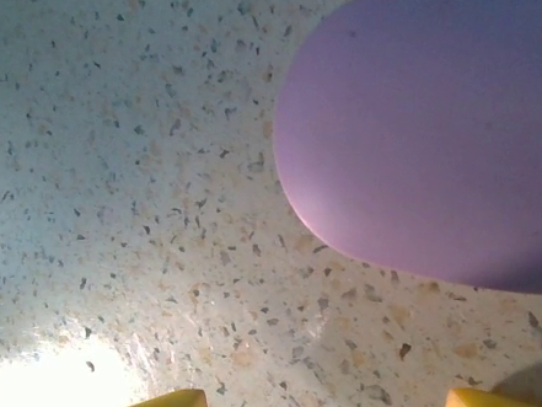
estimated depth of the smooth lilac pebble-shaped shell at (x=489, y=133):
58 mm.
pixel (x=359, y=12) or pixel (x=170, y=90) farther away:
Pixel (x=170, y=90).
camera-nearest of pixel (x=70, y=90) and pixel (x=16, y=277):
Pixel (x=70, y=90).
pixel (x=65, y=196) z-depth:
155 mm.
closest to lens, pixel (x=379, y=401) or pixel (x=132, y=274):
Pixel (x=379, y=401).
point-to-point distance pixel (x=379, y=401)–the smooth lilac pebble-shaped shell at (x=489, y=133):
64 mm.
